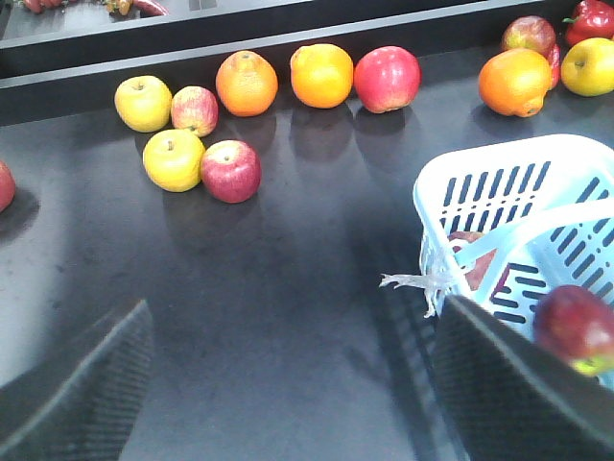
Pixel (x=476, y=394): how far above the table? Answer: 386 mm
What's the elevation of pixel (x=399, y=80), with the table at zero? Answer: 71 mm
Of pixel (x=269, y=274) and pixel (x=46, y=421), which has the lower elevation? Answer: Pixel (x=269, y=274)
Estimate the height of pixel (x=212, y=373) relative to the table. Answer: 0 mm
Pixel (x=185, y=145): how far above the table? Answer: 61 mm
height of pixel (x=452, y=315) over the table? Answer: 385 mm
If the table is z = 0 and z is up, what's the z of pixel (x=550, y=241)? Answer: 24 mm
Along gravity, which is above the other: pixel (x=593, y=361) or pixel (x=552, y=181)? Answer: Pixel (x=552, y=181)
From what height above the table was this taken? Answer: 489 mm
